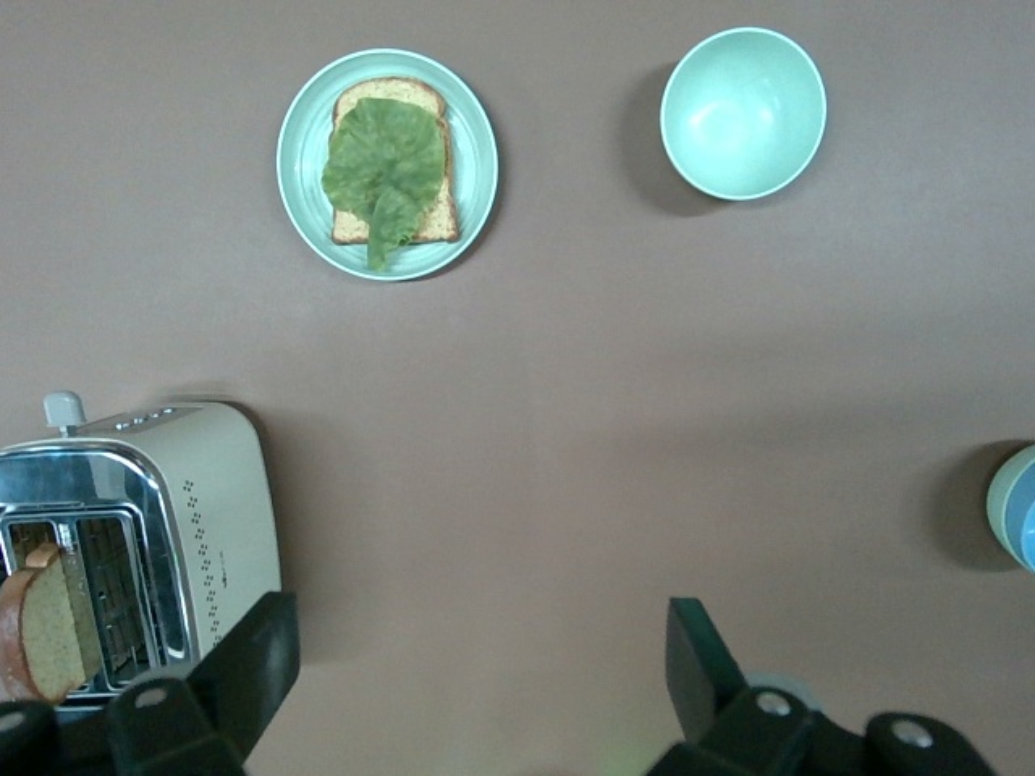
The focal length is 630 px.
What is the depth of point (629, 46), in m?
0.557
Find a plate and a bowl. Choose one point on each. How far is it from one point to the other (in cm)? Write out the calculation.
Plate: at (308, 128), depth ≈ 56.3 cm
Bowl: at (746, 97), depth ≈ 54.9 cm
Offset in the image plane ≈ 39.2 cm
Depth offset = 56.3 - 54.9 = 1.4 cm
Distance = sqrt(offset in the image plane^2 + depth offset^2) = sqrt(39.2^2 + 1.4^2) = 39.2 cm
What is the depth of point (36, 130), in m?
0.583
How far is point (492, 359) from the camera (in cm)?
60.8
